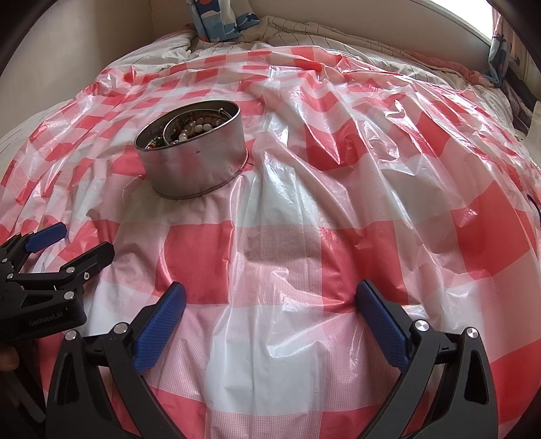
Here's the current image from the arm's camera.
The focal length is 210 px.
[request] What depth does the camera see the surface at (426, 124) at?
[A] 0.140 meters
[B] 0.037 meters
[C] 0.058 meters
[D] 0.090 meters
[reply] A
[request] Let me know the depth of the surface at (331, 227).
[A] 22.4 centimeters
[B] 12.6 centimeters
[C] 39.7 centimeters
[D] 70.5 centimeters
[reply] B
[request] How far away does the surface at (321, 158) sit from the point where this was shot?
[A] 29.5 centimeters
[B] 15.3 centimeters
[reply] B
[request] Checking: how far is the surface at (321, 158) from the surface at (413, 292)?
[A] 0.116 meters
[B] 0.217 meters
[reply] A
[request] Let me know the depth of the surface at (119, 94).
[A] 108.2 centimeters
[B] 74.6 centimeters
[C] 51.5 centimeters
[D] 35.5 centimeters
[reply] D
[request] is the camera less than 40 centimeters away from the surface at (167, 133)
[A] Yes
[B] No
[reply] A
